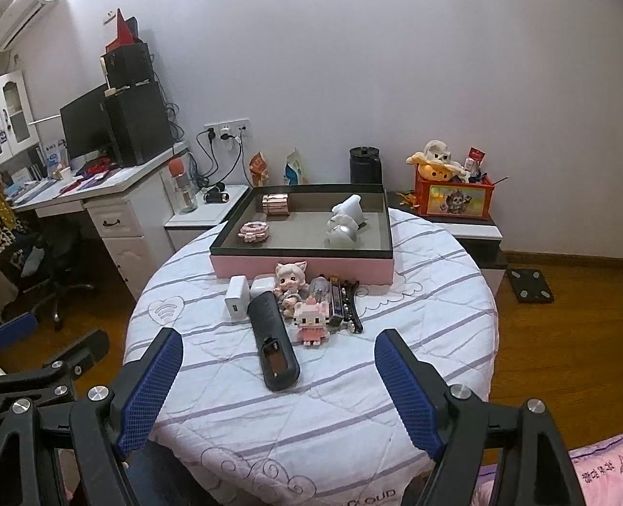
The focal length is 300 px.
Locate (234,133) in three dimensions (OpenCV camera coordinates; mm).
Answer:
(-366, -589, 1343)

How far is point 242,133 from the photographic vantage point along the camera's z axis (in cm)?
134.5

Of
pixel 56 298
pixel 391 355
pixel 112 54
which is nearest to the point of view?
pixel 391 355

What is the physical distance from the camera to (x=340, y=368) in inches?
12.70

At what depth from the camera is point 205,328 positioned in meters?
0.387

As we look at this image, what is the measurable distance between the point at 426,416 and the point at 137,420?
0.088m

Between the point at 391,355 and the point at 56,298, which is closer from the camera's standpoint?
the point at 391,355

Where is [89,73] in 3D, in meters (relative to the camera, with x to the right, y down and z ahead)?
(-1.297, -1.108, 1.170)

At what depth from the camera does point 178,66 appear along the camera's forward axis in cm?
115.7

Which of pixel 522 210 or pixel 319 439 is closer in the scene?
pixel 319 439

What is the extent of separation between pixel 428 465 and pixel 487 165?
1367 mm

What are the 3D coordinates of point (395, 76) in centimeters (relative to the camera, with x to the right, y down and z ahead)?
(38.0, -74.8, 107.5)

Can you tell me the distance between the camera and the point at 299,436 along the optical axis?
0.257 metres

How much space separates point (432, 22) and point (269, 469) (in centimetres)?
146.0

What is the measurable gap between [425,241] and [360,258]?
0.166 metres

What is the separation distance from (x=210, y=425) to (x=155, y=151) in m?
1.309

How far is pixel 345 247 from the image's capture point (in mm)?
477

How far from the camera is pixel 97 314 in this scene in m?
1.408

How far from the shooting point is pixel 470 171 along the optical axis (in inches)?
45.54

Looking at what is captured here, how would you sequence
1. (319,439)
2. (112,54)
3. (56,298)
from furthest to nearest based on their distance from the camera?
(56,298), (112,54), (319,439)

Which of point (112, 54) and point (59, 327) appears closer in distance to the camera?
point (112, 54)

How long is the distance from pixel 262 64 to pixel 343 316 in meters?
1.221

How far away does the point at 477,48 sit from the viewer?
0.908 meters
